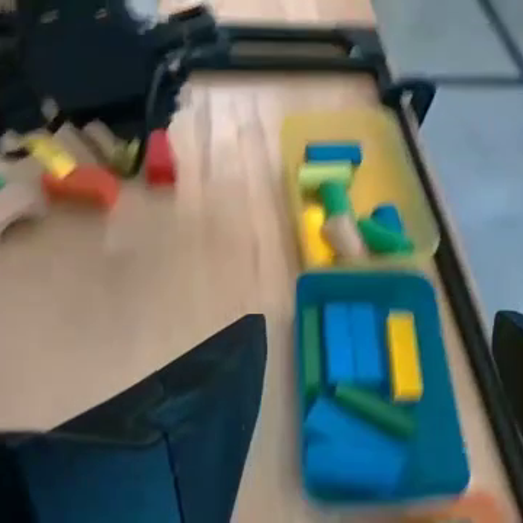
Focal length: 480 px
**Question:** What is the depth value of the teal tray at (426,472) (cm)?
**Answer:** It's roughly 38.7 cm from the lens.

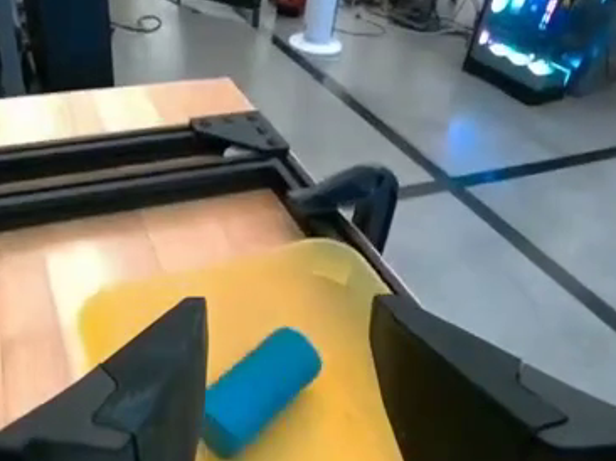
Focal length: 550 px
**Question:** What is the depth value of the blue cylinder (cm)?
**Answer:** It's roughly 23.7 cm from the lens.

